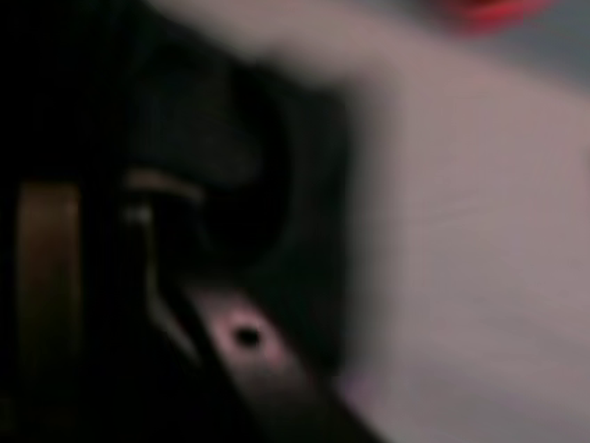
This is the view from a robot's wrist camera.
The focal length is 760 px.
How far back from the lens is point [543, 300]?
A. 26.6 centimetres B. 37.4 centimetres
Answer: B
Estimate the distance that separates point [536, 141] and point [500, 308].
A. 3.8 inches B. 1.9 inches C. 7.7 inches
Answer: A
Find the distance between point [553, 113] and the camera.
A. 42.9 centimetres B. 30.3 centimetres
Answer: A
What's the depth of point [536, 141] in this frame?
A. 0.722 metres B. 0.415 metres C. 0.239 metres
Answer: B
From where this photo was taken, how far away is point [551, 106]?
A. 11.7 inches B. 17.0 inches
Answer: B
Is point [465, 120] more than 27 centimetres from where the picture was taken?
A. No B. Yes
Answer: B
